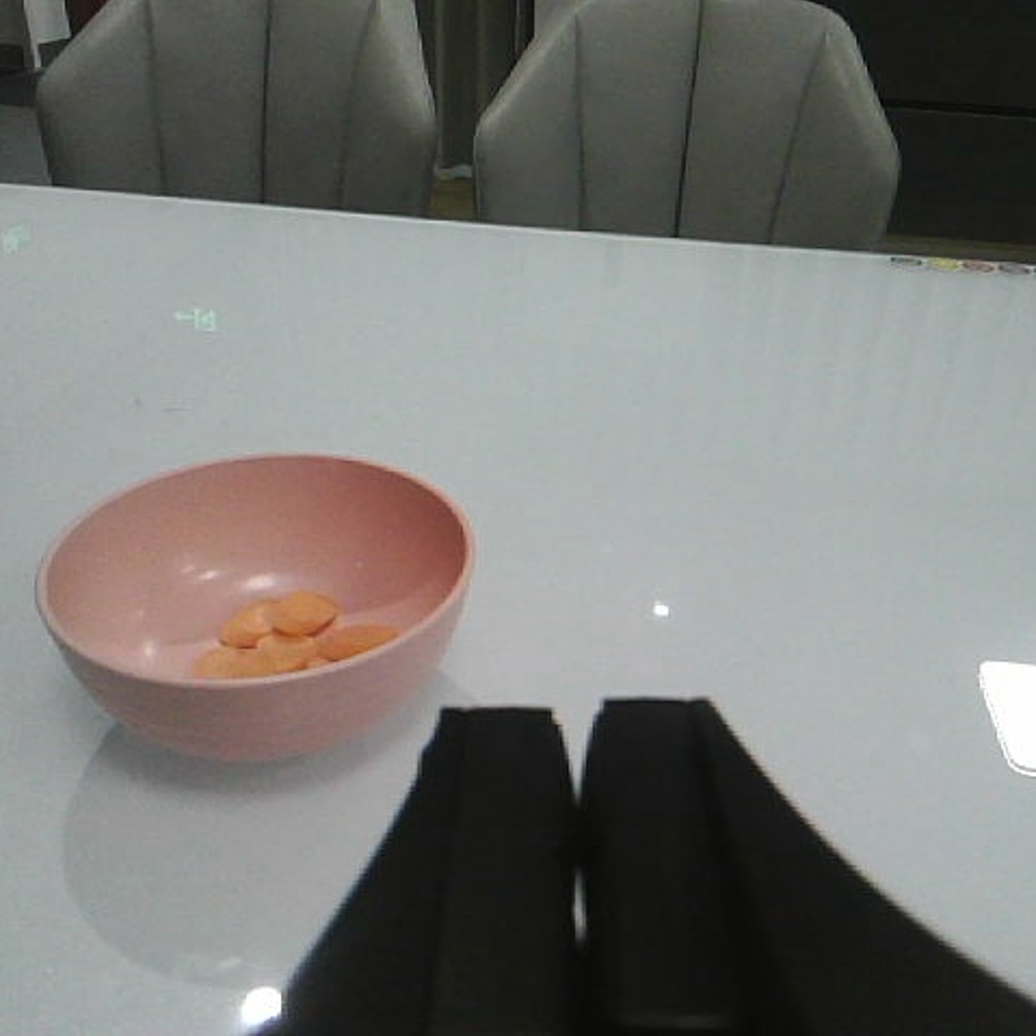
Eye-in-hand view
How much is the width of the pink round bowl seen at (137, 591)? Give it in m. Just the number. 0.125
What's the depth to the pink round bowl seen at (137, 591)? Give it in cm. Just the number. 37.0
